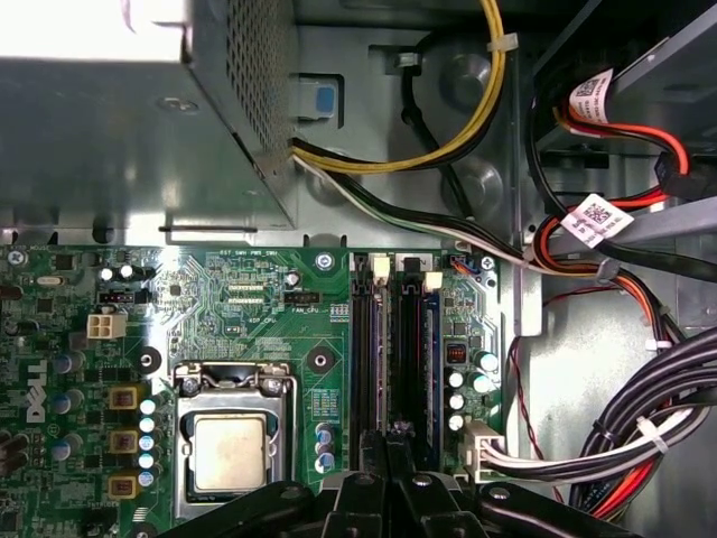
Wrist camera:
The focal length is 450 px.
Which one's further back, the white connector at pixel (476, 442) or the metal power supply box at pixel (122, 123)?
Answer:
the white connector
Estimate how far the spot at (688, 148) lies from the white connector at pixel (476, 442) in the physical scene. In inches, please.
Answer:
6.5 inches
The spot at (202, 72) further away than the spot at (187, 286)?
Answer:
nope
Camera-wise, the spot at (610, 68) or the spot at (316, 426), which is closer?
Answer:
the spot at (610, 68)
camera distance: the spot at (646, 280) less than the spot at (374, 62)?
Answer:
yep
Estimate the camera's range to the CPU socket at pixel (229, 448). In inches, please.
Answer:
7.3 inches
